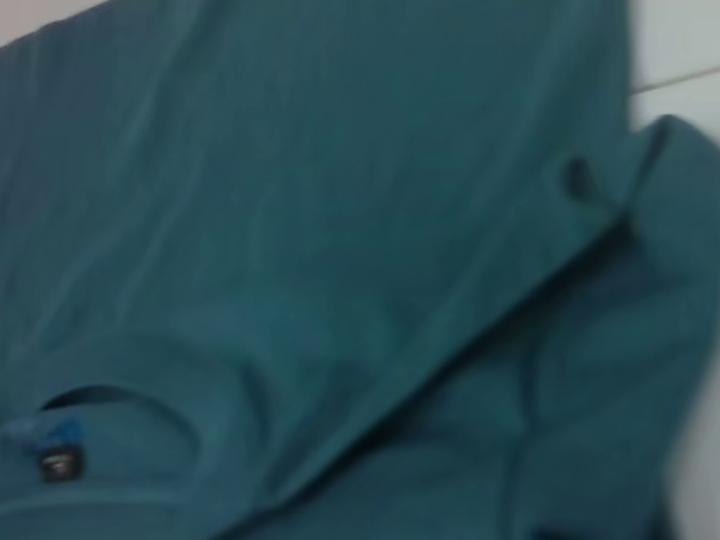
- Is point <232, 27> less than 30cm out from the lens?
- no
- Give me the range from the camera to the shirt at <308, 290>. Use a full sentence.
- From the lens, the shirt at <308, 290> is about 40.2cm away.
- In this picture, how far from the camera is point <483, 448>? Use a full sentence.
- The image puts point <483, 448> at a depth of 32.4cm.
